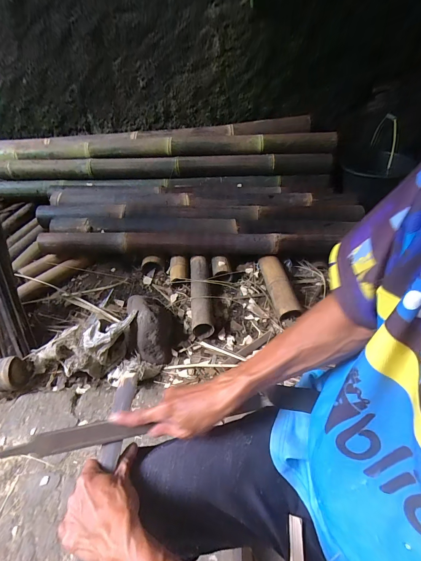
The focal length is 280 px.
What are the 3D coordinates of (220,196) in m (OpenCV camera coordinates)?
(0.039, -0.326, 1.084)

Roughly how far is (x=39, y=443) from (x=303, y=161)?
4.053 ft

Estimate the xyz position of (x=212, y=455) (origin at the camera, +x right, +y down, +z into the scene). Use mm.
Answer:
(2, 224, 354)

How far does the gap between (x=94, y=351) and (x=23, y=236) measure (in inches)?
25.32

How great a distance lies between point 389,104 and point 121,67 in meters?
1.045

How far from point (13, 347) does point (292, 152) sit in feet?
3.916

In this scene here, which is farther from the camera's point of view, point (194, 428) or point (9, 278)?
point (9, 278)

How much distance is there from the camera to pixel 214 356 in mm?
766

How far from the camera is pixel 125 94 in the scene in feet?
3.700

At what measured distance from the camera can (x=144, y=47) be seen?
3.342 feet

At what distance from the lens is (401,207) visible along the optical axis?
22.8cm

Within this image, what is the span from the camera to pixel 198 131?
3.853ft

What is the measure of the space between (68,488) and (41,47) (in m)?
1.437

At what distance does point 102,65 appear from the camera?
1067mm

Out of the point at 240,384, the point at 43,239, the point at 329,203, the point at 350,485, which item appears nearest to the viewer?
the point at 350,485

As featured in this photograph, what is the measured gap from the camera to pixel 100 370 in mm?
759

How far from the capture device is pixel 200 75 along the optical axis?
1.069 metres

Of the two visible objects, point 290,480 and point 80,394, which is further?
point 80,394

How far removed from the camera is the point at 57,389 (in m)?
0.732

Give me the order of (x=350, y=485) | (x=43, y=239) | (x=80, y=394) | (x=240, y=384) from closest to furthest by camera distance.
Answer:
(x=350, y=485)
(x=240, y=384)
(x=80, y=394)
(x=43, y=239)

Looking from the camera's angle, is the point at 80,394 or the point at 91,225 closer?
the point at 80,394

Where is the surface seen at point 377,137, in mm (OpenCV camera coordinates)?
(681, -582, 1134)

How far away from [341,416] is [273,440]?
140 mm
